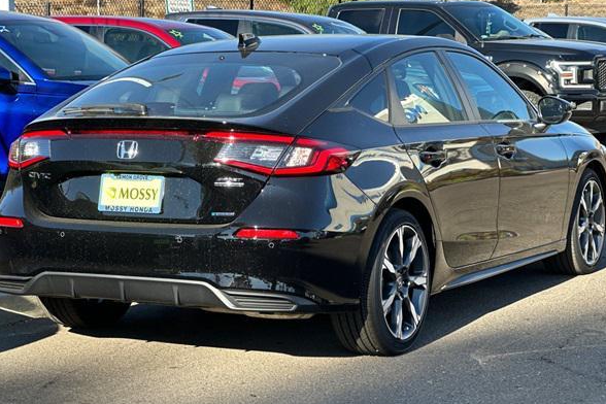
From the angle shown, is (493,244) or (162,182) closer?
(162,182)

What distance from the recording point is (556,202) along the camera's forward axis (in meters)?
7.74

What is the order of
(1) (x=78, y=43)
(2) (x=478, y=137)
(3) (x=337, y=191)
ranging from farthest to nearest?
1. (1) (x=78, y=43)
2. (2) (x=478, y=137)
3. (3) (x=337, y=191)

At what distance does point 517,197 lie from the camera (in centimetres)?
718

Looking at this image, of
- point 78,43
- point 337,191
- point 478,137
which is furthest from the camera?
point 78,43

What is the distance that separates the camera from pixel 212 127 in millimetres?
5483

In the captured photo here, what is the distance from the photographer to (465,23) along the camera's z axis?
17004mm

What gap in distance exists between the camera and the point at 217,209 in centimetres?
544

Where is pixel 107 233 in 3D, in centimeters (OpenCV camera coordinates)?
(-92, 15, 558)

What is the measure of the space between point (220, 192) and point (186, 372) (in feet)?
3.11

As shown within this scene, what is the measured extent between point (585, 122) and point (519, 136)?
29.2 feet

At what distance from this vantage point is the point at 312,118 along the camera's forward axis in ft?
18.5

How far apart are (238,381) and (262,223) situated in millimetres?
780

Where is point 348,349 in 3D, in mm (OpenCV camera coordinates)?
(233, 753, 6004)

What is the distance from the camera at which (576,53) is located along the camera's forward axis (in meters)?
15.8

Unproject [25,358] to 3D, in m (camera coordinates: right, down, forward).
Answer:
(-1.43, 0.81, 6.08)

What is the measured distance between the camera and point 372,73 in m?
6.23

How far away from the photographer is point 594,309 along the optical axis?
282 inches

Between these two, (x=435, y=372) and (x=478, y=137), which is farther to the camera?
(x=478, y=137)

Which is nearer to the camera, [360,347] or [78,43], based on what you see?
[360,347]

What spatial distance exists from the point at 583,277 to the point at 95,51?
16.3 ft

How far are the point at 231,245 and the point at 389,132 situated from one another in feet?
3.85

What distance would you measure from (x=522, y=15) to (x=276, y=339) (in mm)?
47769
